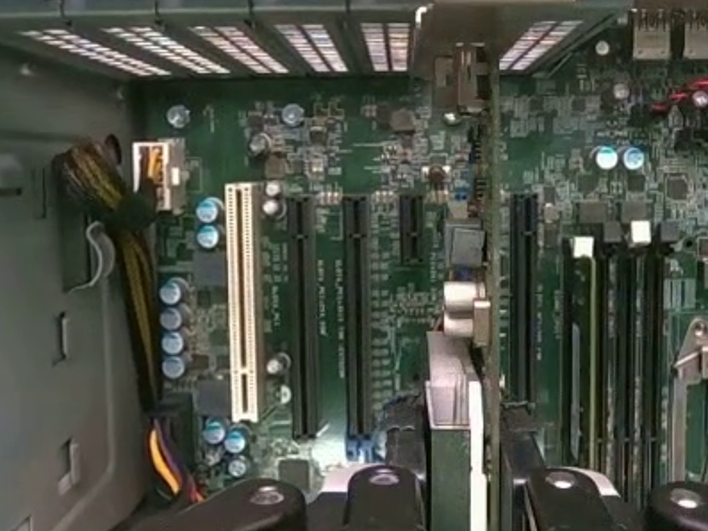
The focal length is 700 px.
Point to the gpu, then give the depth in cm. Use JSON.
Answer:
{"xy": [453, 460], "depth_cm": 13.1}

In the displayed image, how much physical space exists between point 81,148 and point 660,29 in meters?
0.190

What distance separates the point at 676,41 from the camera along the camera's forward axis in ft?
0.764

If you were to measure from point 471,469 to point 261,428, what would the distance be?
154mm

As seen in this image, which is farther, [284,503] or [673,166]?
[673,166]

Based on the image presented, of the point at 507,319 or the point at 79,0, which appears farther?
the point at 507,319

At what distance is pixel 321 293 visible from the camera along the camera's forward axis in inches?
10.42

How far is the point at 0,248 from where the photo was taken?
0.600 ft

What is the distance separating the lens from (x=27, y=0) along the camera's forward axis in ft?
0.493

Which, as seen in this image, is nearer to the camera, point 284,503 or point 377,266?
point 284,503

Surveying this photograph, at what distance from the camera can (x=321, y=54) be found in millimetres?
205

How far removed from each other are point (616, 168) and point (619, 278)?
41 millimetres

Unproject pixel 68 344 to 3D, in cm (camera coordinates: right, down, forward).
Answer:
(-8.5, 2.3, 21.8)

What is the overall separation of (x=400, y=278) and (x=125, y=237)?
0.318 feet

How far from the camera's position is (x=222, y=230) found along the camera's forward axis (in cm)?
26.2

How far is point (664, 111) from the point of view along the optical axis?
0.230 meters

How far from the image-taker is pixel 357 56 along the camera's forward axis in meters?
0.208

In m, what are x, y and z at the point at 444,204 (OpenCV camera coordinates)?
(0.034, -0.023, 0.257)
